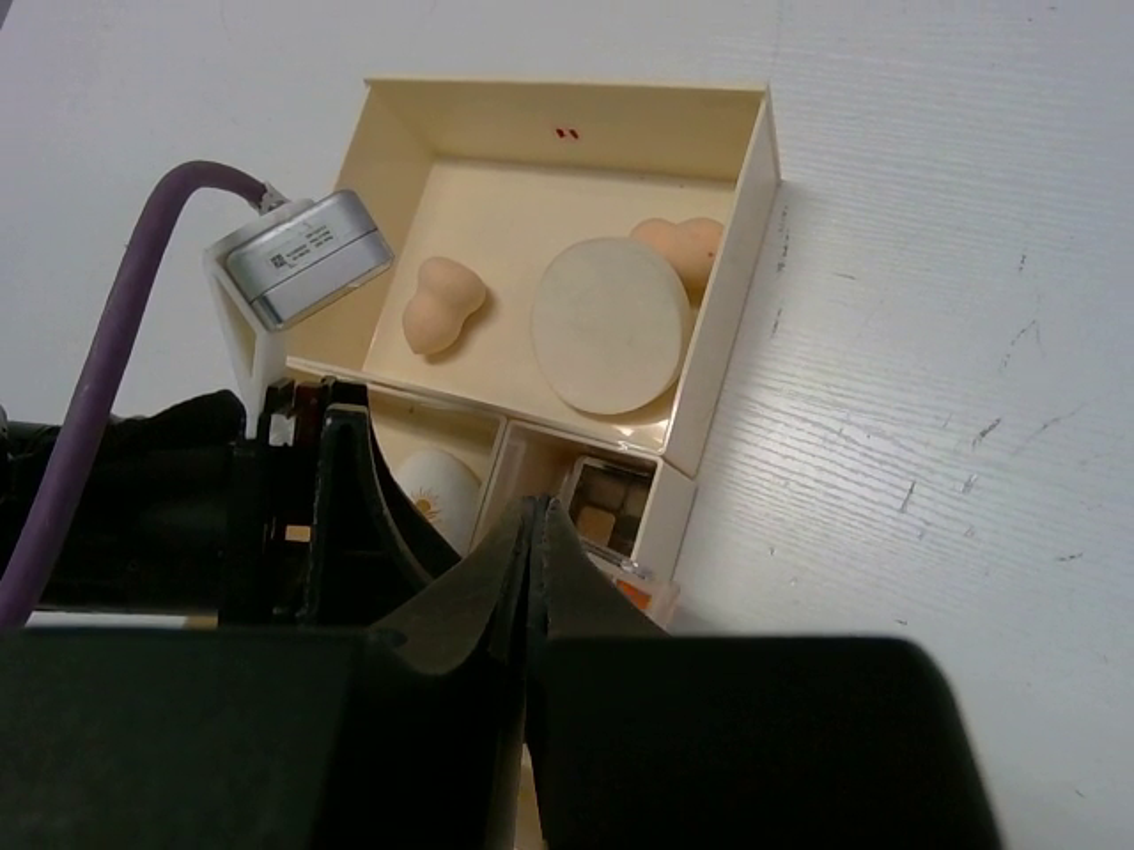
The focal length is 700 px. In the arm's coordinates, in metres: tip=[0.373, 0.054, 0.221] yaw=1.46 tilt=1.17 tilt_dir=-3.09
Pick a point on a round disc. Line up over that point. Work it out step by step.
Round disc: at (612, 317)
Where the gripper would land: (707, 571)
Gap right in the picture ≈ -0.034 m
Gap up in the picture ≈ 0.120 m
Picture right, in the arm's axes = (cos(yaw), sin(yaw)) = (cos(1.46), sin(1.46)) = (0.111, 0.994)
Picture up, in the arm's axes = (-sin(yaw), cos(yaw)) = (-0.994, 0.111)
Move = gap right × picture right + gap up × picture up = -0.034 × (0.111, 0.994) + 0.120 × (-0.994, 0.111) = (-0.123, -0.020) m
Goal = tip + move = (0.373, 0.054) + (-0.123, -0.020) = (0.250, 0.034) m
Distance to move = √((-0.123)² + (-0.020)²) = 0.125 m
Lined up before moving (within 0.02 m)? 0.125 ≥ 0.02, so no
